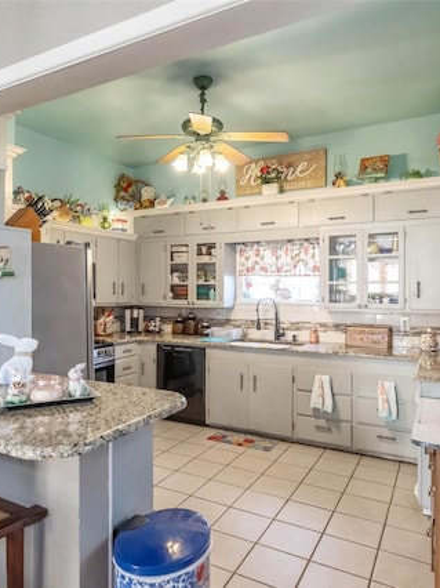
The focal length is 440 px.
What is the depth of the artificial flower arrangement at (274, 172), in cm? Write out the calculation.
Opposite edges: (259, 171), (286, 171)
Real span ~ 29.5 cm
Apparent span = 286 - 259 = 27 px
Depth = focal length * real span / apparent span = 440 * 29.5 / 27 = 480.7 cm
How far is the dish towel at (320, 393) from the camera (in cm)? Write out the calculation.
Opposite edges: (322, 374), (322, 412)
Real span ~ 33.5 cm
Apparent span = 412 - 374 = 38 px
Depth = focal length * real span / apparent span = 440 * 33.5 / 38 = 387.9 cm
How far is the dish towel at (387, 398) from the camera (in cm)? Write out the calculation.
Opposite edges: (386, 380), (388, 421)
Real span ~ 33.3 cm
Apparent span = sqrt((388 - 386)**2 + (421 - 380)**2) = 41 px
Depth = focal length * real span / apparent span = 440 * 33.3 / 41 = 357.4 cm
